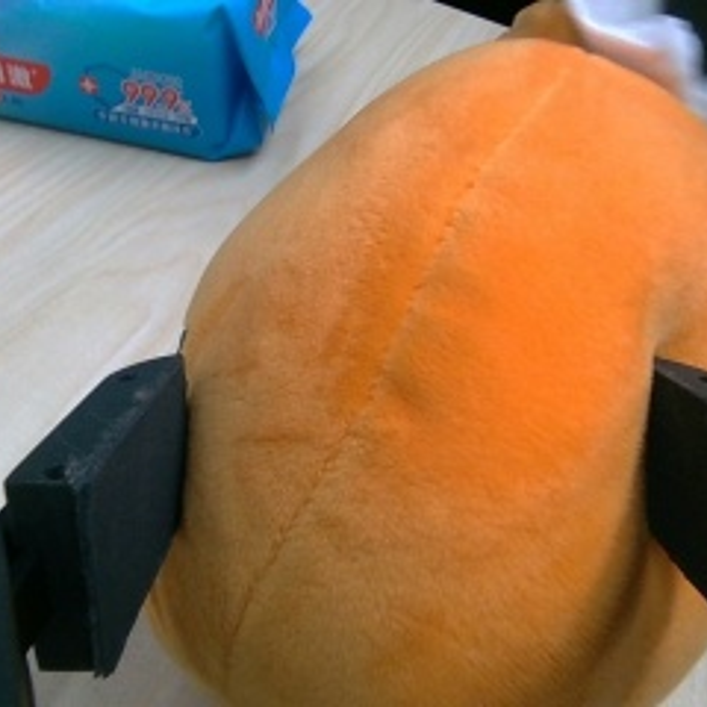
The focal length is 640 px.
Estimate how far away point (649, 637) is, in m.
0.089
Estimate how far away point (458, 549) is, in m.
0.076
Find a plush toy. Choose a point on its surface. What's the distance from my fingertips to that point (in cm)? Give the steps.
Where the fingertips would meet: at (404, 396), depth ≈ 11.4 cm
Plush toy: at (505, 245), depth ≈ 8.2 cm
Ahead = object depth − fingertip depth = 8.2 − 11.4 = -3.2 cm
Right of the fingertips ≈ 1.0 cm
Down from the fingertips ≈ -2.1 cm
Total distance = √(ahead² + right² + down²) = √((-3.2)² + 1.0² + (-2.1)²) = 4.0 cm
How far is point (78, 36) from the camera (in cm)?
22.2
